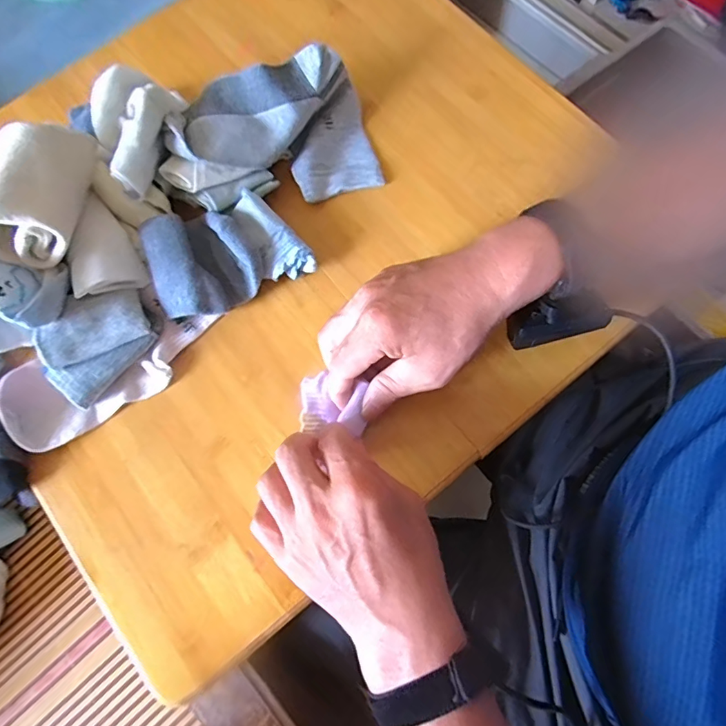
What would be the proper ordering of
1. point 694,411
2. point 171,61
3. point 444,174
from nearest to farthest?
point 694,411
point 444,174
point 171,61

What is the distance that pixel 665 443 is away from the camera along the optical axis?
0.325 m

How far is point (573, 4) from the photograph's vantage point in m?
1.051

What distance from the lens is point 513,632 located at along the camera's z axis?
1.353 ft

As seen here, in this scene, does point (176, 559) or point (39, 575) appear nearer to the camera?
point (176, 559)

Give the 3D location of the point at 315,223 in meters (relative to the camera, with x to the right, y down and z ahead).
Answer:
(-0.043, -0.126, 0.438)

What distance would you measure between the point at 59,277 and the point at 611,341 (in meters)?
0.444

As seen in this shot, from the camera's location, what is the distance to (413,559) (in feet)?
0.903

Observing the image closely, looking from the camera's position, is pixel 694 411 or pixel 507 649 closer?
pixel 694 411

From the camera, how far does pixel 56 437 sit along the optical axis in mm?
388

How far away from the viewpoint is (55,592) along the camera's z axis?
16.37 inches

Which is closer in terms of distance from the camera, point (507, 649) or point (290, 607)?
point (290, 607)

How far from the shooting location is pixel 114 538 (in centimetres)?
37.4

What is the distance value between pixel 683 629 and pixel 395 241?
348mm

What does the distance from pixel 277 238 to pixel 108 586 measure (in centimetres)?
30.6

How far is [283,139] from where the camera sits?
1.389 ft

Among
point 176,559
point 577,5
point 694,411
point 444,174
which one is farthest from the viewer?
point 577,5

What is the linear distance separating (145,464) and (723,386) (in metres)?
0.430

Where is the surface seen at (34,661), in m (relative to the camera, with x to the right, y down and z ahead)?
(-0.273, 0.248, 0.396)

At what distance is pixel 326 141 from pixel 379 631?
0.404 m

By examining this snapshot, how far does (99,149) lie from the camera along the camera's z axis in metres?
0.413

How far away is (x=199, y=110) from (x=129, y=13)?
45.7cm

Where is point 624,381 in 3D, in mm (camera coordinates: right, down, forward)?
(266, 19, 475)
